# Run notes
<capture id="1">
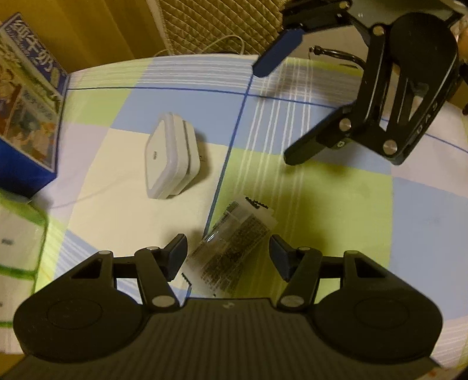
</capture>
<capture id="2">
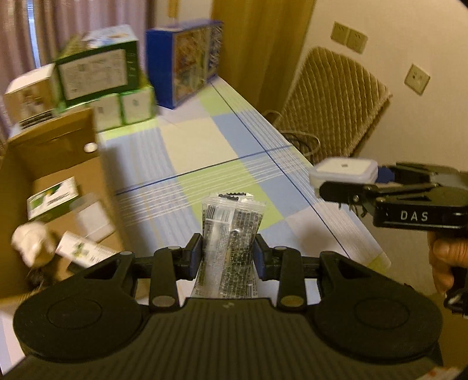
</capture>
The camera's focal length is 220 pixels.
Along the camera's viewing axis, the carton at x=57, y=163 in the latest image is 37.0cm out.
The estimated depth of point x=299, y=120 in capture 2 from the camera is 99.0cm.
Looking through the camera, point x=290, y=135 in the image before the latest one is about 21.6cm away.
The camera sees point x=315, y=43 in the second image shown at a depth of 81.6cm.
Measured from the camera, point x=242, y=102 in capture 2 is 66.2cm away.
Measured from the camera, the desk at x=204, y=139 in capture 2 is 52.3cm away.
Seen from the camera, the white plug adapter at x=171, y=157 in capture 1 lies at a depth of 15.9cm.
